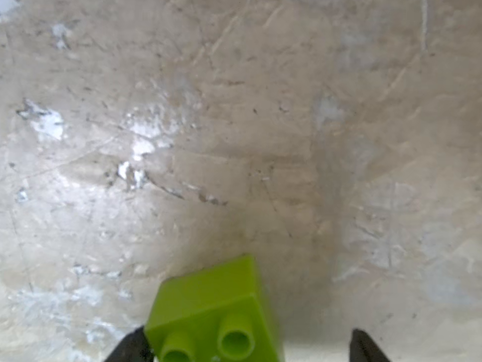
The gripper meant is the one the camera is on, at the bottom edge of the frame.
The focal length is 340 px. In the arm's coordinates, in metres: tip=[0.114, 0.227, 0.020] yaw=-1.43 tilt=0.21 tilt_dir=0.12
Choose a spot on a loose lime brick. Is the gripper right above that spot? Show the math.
Loose lime brick: pixel (218, 338)
Going straight down, the gripper lands at: (245, 351)
Offset right in the picture ≈ -0.007 m
Offset up in the picture ≈ 0.010 m
Picture right, in the arm's axes = (cos(yaw), sin(yaw)) = (cos(-1.43), sin(-1.43)) = (0.140, -0.990)
Picture up, in the arm's axes = (-sin(yaw), cos(yaw)) = (0.990, 0.140)
Move = offset right × picture right + offset up × picture up = -0.007 × (0.140, -0.990) + 0.010 × (0.990, 0.140) = (0.009, 0.008) m
Goal = tip + move = (0.114, 0.227) + (0.009, 0.008) = (0.123, 0.235) m
Distance to move = √(0.009² + 0.008²) = 0.012 m
Lined up (within 0.02 m)? 0.012 < 0.02, so yes
